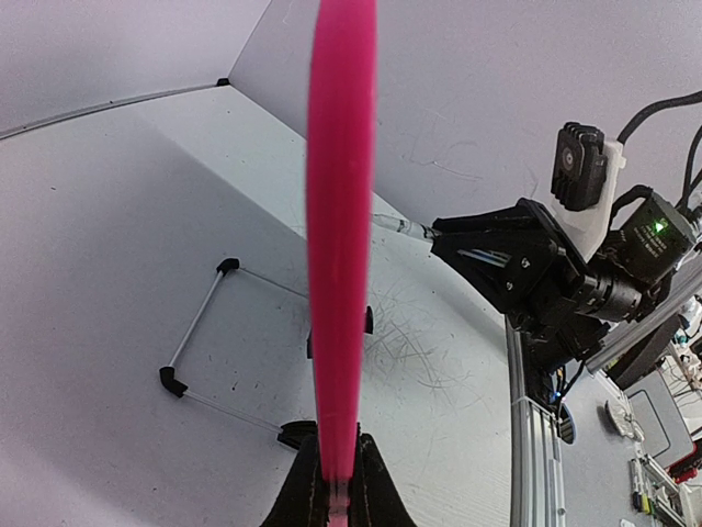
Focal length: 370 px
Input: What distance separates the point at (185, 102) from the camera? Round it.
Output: about 54 centimetres
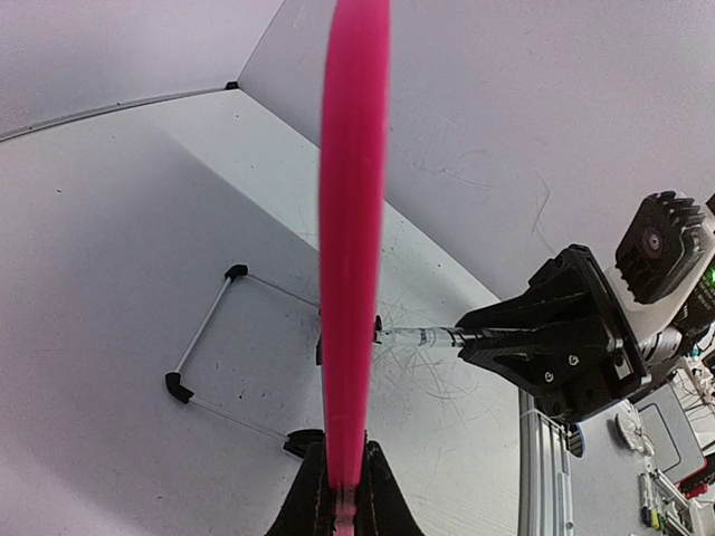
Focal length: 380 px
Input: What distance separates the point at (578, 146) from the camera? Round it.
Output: about 57 centimetres
